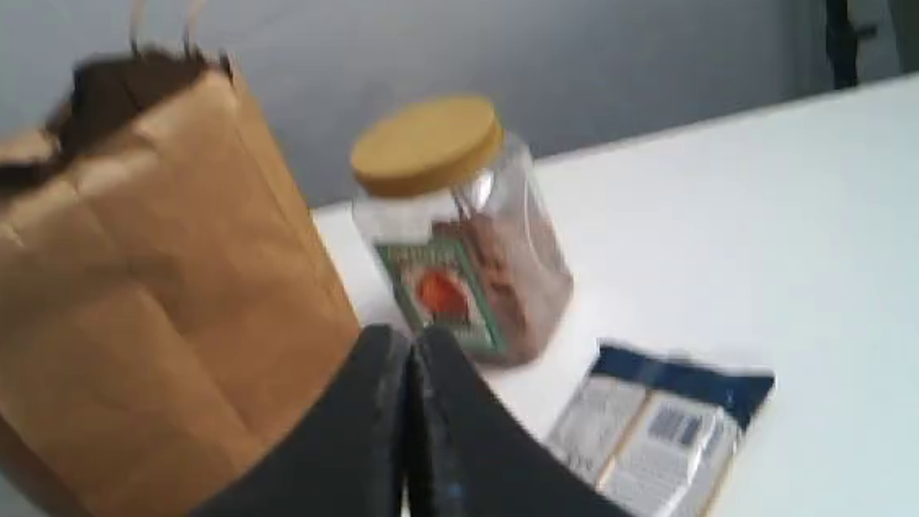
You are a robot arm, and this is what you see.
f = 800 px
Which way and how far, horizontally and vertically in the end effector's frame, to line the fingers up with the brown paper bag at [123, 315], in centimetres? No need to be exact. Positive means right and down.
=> [-11, 9]
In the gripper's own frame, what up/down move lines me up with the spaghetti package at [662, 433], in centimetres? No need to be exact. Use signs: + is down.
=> 18
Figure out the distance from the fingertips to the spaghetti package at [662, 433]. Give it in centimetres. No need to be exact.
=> 32
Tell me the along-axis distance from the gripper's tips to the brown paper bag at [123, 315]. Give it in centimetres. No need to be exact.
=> 19
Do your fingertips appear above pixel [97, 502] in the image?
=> yes
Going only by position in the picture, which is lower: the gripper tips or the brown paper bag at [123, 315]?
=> the gripper tips
